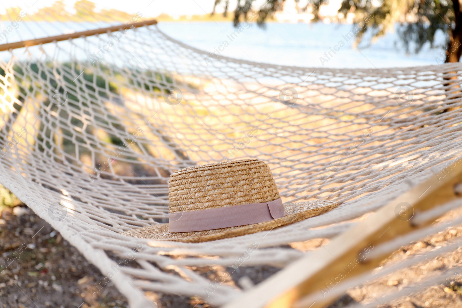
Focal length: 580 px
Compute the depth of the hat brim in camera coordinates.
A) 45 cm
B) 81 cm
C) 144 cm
B)
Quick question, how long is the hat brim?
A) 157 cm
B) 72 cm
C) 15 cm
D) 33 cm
D)
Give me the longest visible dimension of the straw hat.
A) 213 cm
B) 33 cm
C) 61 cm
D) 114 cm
B)
